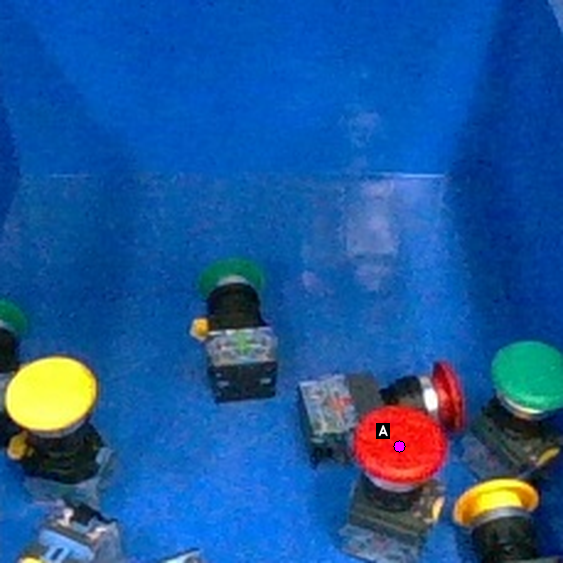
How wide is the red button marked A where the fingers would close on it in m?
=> 0.040m.
